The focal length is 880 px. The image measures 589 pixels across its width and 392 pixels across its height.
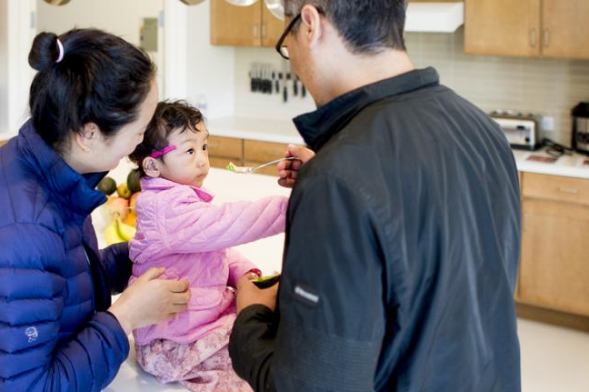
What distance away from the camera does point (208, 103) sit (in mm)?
6036

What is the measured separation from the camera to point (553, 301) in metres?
4.80

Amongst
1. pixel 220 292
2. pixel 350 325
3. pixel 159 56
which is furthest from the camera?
pixel 159 56

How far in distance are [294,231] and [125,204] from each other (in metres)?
1.68

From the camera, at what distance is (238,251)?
95.0 inches

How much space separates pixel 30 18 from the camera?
5474 millimetres

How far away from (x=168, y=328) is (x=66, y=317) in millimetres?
327

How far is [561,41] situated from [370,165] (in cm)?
381

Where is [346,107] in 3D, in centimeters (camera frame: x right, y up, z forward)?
(8, 14, 138)

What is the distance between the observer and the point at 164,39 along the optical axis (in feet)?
19.0

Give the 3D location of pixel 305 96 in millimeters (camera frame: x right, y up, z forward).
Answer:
(73, 671, 5989)

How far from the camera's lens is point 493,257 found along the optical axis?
1412 mm

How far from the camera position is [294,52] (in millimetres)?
1433

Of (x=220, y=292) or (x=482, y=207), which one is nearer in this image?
(x=482, y=207)

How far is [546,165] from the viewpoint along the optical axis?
4675 millimetres

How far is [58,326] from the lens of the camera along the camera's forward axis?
1.46 m

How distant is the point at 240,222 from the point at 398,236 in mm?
558

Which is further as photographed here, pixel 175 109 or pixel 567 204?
pixel 567 204

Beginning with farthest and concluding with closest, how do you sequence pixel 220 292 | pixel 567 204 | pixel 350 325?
pixel 567 204 > pixel 220 292 > pixel 350 325

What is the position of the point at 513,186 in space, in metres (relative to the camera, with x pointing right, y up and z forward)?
(0.36, 0.02, 1.49)

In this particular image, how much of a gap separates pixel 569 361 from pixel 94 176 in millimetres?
3465

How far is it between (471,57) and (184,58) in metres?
1.81
